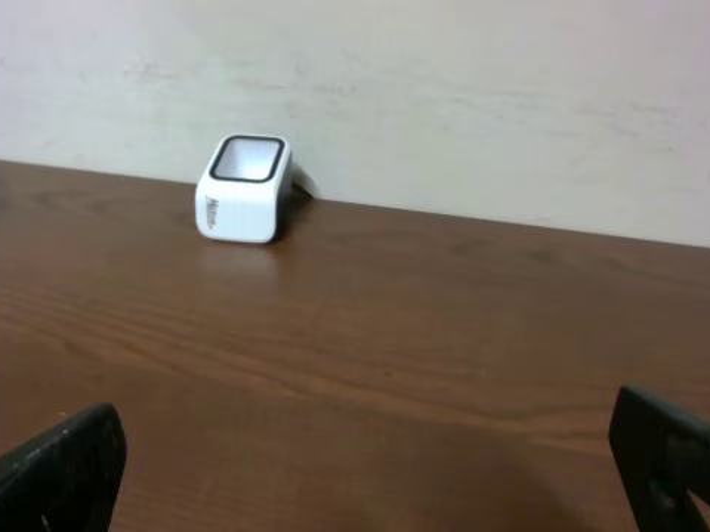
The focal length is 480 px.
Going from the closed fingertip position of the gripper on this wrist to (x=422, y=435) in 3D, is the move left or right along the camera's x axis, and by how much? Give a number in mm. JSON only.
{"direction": "right", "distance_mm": 43}

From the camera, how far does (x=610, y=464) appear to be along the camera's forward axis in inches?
11.49

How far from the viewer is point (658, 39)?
47.3cm

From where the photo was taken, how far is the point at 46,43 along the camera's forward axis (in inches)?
24.28

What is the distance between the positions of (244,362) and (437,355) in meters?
0.15

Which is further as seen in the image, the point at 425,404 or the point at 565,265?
the point at 565,265

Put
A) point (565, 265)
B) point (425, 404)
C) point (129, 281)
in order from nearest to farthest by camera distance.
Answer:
point (425, 404)
point (129, 281)
point (565, 265)

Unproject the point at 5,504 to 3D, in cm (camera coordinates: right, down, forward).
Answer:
(-4.7, 3.2, 6.4)

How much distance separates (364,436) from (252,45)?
0.47 meters

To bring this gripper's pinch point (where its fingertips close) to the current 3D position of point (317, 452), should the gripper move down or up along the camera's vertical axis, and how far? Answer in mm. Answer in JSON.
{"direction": "down", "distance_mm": 80}

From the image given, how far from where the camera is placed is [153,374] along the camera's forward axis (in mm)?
346

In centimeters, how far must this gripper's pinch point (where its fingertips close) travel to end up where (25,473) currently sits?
5.4

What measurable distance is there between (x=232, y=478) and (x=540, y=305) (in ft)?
1.01

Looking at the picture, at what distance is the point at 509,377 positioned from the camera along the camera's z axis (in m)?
0.36

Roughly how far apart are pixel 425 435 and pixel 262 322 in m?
0.17

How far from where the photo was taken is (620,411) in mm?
92

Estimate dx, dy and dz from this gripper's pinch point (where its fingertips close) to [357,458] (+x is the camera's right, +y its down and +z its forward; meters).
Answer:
(0.001, 0.082, 0.195)

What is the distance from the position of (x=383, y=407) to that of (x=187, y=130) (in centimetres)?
47.5

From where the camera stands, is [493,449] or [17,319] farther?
[17,319]

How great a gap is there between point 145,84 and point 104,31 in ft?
0.25

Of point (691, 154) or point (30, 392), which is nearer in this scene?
point (30, 392)

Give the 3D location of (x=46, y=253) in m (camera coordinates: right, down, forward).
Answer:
(-0.315, -0.013, 0.488)

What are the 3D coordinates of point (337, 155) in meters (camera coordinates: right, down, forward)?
(-0.021, -0.138, 0.603)

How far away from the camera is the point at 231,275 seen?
0.47m

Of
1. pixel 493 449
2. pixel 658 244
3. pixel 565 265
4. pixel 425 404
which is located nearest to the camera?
pixel 493 449

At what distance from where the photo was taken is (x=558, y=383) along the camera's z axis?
13.95 inches

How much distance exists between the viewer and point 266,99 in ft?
1.93
